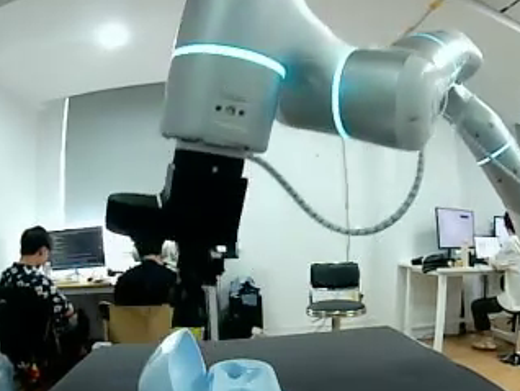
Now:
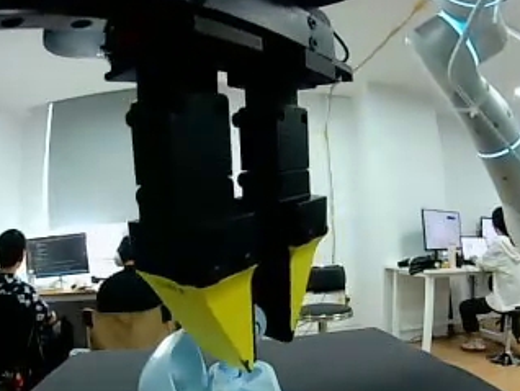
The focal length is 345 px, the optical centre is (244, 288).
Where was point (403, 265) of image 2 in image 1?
[416, 263]
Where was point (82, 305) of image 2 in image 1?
[99, 298]
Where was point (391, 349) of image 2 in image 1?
[400, 348]
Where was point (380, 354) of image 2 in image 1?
[388, 353]
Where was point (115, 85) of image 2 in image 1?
[132, 83]
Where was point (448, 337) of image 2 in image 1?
[460, 336]
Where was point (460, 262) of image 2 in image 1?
[473, 261]
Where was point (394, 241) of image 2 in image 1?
[408, 238]
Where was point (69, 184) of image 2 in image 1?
[85, 177]
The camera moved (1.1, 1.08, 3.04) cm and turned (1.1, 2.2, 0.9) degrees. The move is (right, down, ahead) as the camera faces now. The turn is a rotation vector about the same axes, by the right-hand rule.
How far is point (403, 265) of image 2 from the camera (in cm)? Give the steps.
Same point in image 1: (416, 263)
Lens distortion: too large to triangulate
Depth ~ 246.8 cm
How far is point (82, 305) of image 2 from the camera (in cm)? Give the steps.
Same point in image 1: (99, 298)
Lens distortion: too large to triangulate
Depth ~ 226.9 cm
